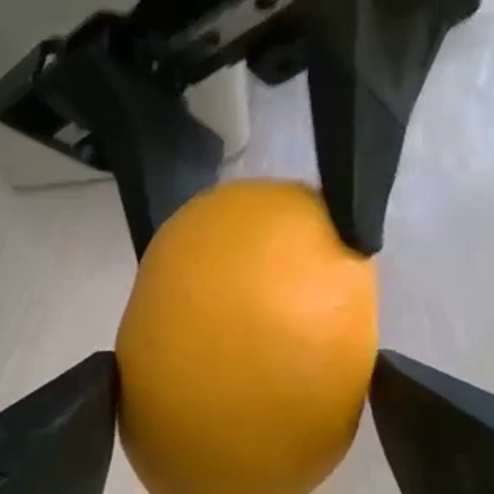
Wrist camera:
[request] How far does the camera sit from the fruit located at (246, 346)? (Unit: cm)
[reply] 8.9 centimeters
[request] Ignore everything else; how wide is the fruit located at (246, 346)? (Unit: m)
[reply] 0.060 meters
